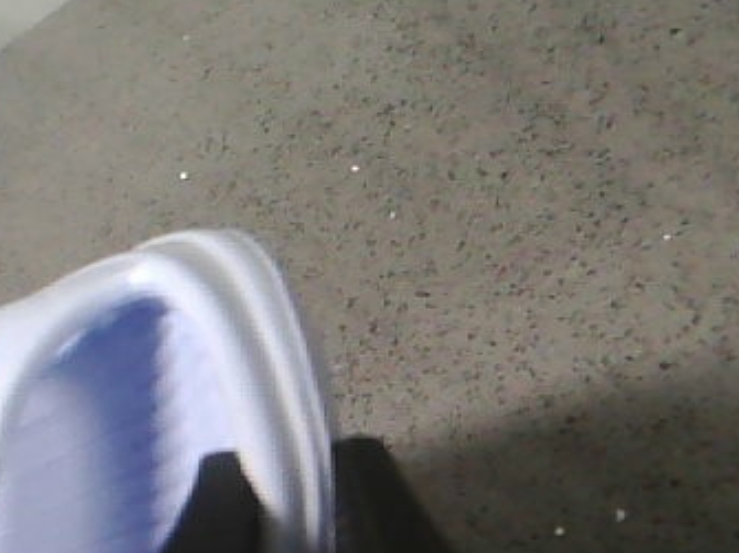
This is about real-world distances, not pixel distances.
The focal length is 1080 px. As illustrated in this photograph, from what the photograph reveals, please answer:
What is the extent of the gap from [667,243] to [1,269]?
434 millimetres

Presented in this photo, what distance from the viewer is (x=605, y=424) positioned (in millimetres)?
314

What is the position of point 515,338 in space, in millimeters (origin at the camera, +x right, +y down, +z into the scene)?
(46, 20, 349)

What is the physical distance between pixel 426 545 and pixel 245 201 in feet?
1.32

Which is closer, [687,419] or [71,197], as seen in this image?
[687,419]

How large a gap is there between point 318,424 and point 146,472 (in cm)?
5.5

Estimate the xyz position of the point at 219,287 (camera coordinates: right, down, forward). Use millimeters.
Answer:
(-18, 1, 129)

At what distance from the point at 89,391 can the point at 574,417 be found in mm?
193

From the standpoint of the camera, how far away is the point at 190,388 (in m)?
0.15

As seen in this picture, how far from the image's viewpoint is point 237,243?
0.14m

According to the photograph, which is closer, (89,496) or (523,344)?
(89,496)

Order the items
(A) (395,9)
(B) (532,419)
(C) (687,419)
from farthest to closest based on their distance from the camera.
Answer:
(A) (395,9), (B) (532,419), (C) (687,419)

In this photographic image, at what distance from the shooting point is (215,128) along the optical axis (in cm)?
53.4

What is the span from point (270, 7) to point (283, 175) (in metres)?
0.12

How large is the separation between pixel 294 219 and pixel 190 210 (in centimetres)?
8.0

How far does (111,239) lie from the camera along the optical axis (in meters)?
0.56

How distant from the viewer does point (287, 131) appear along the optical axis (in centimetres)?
48.9

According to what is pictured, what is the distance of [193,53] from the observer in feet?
1.92

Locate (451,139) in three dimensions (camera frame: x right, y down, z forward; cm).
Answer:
(3.1, -5.2, 41.2)

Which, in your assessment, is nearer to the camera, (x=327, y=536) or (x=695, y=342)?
(x=327, y=536)

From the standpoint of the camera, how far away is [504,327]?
354 millimetres

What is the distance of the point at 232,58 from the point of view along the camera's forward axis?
0.55 m

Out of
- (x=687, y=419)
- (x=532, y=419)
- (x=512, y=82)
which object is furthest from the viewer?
(x=512, y=82)
